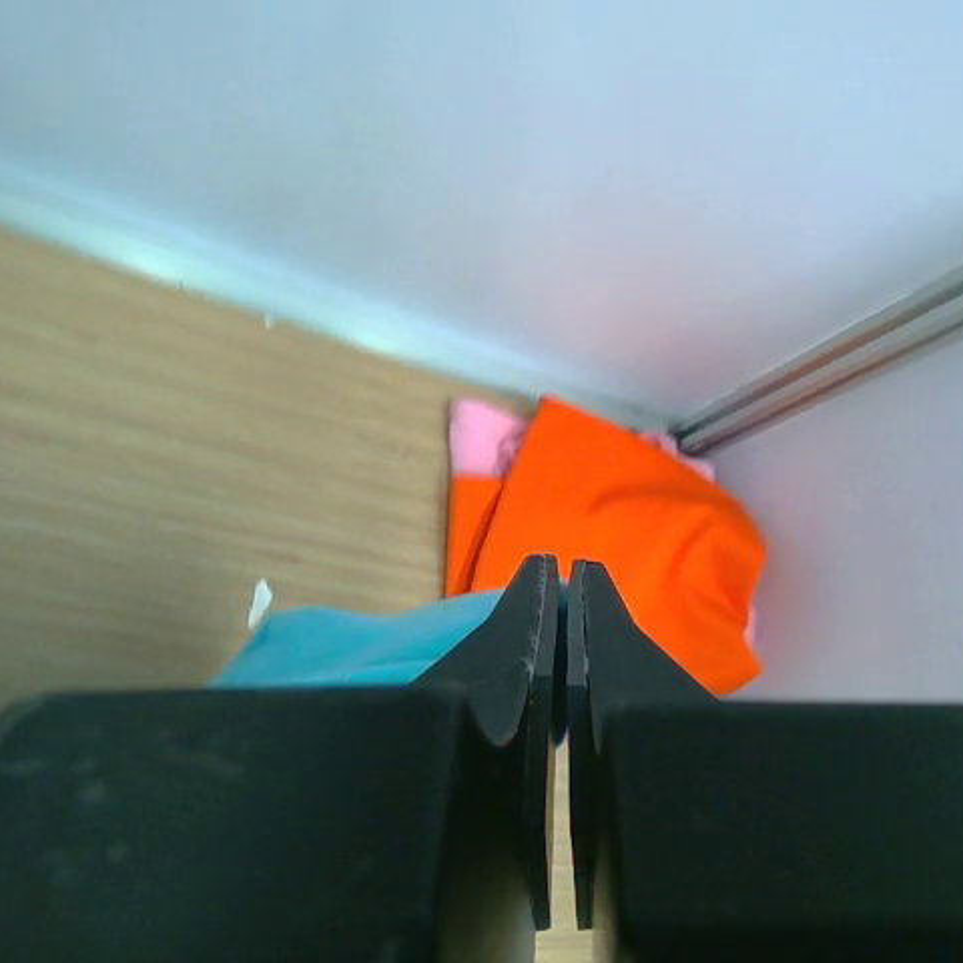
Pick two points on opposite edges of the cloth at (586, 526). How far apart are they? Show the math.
Physical size ≈ 22.2 cm
Edge pixels: (453, 478), (754, 588)
Size in the image = √((754 - 453)² + (588 - 478)²) = 320 px
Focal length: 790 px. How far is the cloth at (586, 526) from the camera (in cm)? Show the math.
Depth = focal length × physical size / size in the image = 790 × 22.2 / 320 = 54.8 cm
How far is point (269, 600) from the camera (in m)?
0.48
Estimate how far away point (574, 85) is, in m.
0.39
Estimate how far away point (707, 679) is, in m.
0.53
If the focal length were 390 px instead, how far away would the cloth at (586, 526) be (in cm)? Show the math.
Depth = focal length × physical size / size in the image = 390 × 22.2 / 320 = 27.1 cm
